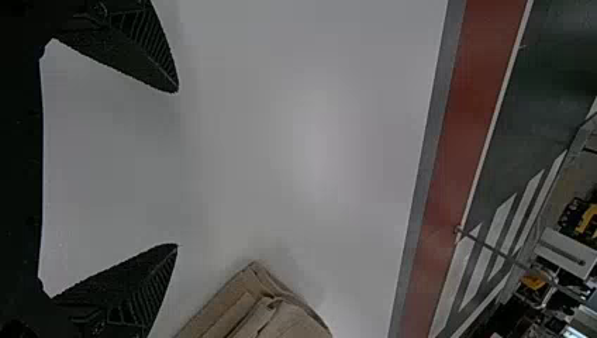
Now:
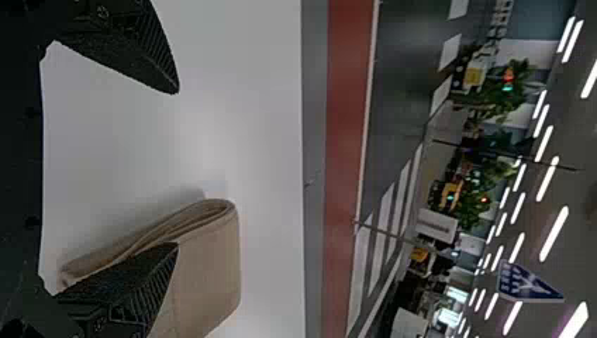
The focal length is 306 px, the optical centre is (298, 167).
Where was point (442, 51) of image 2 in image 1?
out of view
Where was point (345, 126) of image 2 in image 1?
[467, 122]
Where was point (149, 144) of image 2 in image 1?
[235, 160]
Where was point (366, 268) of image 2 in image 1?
[463, 280]
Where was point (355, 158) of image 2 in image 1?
[472, 160]
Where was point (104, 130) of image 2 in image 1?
[184, 144]
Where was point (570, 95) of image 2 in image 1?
out of view
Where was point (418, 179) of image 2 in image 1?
[551, 194]
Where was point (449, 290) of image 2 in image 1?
[569, 332]
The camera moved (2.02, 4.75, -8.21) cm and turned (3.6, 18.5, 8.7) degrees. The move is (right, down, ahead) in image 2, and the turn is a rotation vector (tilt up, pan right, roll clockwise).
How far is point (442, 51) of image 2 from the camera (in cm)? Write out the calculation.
In image 1: out of view, so can't triangulate
Depth by eye ≈ 582.0 cm
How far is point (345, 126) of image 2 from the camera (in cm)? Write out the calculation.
In image 1: (467, 122)
Lens distortion: small
Without the rotation = (467, 122) rotated by (-3.6, -18.5, -8.7) degrees = (348, 130)
Parallax in y = 130 − 126 = 4 px, too small to triangulate
Depth by eye ≈ 276.6 cm
